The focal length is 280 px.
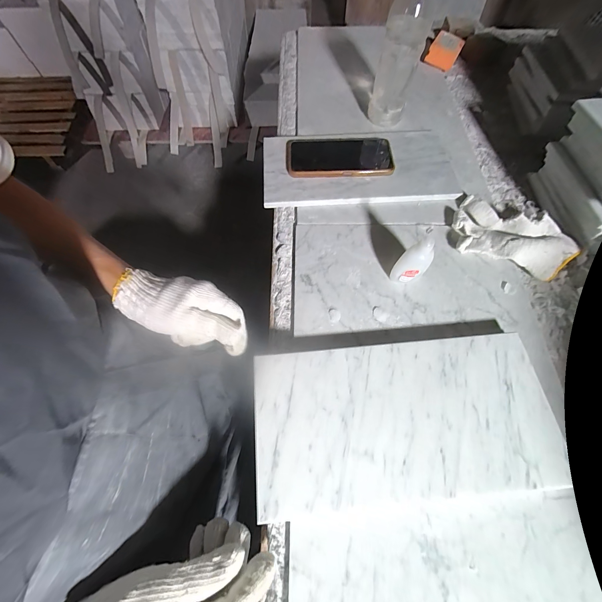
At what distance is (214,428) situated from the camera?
0.362 metres

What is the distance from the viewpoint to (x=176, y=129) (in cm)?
147.4

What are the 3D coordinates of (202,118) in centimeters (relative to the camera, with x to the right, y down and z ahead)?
(-50.1, -93.0, 143.2)

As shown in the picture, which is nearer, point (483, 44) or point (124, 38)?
point (483, 44)

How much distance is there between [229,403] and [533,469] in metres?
0.359

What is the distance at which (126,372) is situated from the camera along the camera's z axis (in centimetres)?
27.4

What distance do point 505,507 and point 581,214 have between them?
0.384 metres

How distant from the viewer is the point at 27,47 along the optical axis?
70.26 inches

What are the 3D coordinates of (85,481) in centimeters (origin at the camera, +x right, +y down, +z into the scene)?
(-17.0, 14.3, 22.2)

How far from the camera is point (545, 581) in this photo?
24.9cm

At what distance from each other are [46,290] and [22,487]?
119mm

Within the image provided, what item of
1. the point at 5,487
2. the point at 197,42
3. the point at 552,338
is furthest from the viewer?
the point at 197,42

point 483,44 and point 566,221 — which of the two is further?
point 483,44

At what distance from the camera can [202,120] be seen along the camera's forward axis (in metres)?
1.434

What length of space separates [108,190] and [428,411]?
1.892m

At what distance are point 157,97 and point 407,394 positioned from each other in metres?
1.781

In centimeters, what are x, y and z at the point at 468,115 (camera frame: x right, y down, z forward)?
(32.8, -36.4, 55.1)

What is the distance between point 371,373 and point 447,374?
0.083 m

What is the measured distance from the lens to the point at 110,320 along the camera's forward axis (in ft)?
0.955

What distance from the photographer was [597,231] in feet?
1.194

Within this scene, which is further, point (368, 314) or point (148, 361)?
point (368, 314)

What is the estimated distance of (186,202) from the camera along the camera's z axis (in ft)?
4.946

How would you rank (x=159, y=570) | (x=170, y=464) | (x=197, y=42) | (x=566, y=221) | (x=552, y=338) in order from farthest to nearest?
1. (x=197, y=42)
2. (x=566, y=221)
3. (x=552, y=338)
4. (x=170, y=464)
5. (x=159, y=570)
